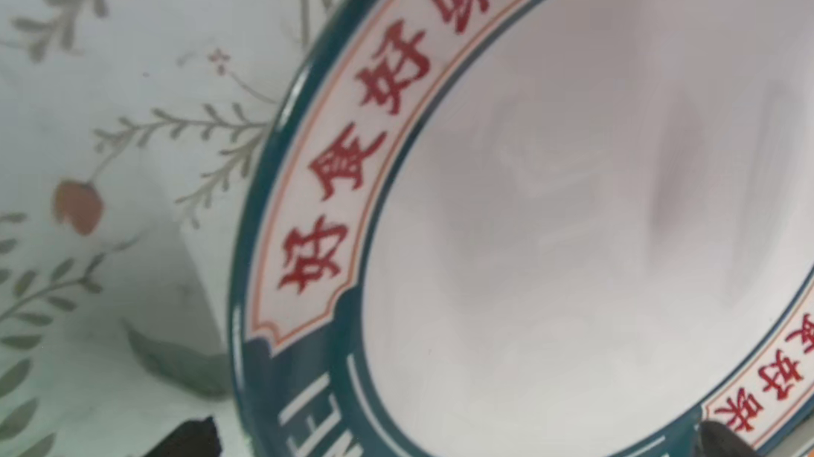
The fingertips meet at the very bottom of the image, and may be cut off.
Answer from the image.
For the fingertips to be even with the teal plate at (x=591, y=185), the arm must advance 1.2 in.
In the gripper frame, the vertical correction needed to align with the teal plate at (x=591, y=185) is 1.4 in up.
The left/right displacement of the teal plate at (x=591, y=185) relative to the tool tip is 1.1 in right.
